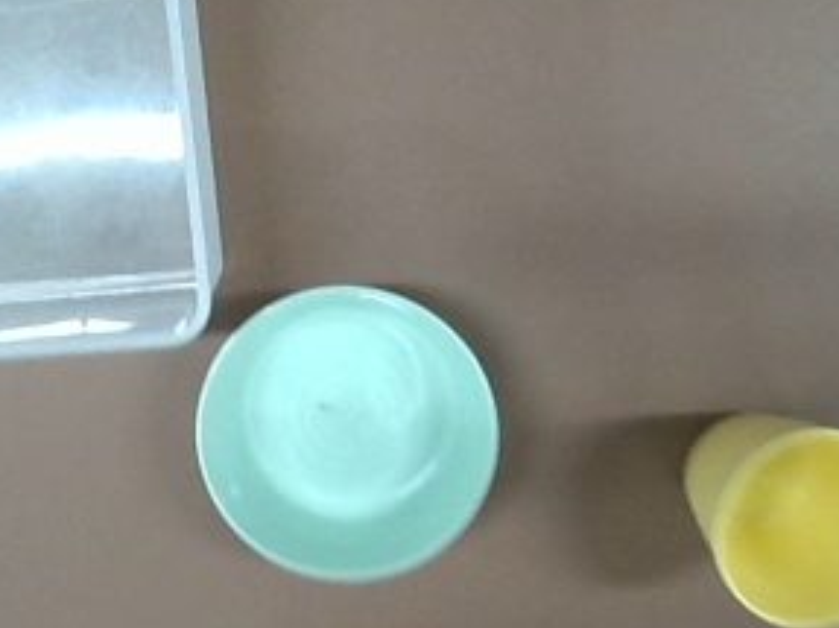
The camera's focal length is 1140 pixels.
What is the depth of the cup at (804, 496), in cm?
43.5
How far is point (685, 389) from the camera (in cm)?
49.4
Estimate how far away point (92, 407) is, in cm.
49.1
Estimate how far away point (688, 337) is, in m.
0.490
